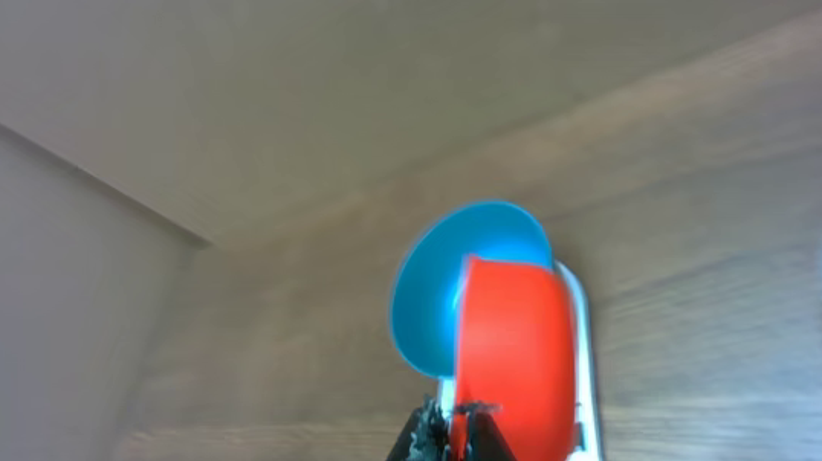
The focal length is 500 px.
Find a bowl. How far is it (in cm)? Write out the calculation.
Location: (491, 231)
Endpoints: (398, 348), (525, 211)
Apparent span = sqrt((525 - 398)^2 + (348 - 211)^2) = 187 px
Actual span: about 16.9 cm
Distance from the camera = focal length * actual span / apparent span = 500 * 16.9 / 187 = 45.2 cm
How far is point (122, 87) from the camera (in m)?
0.652
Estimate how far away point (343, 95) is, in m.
0.633
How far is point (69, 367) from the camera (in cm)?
83.1
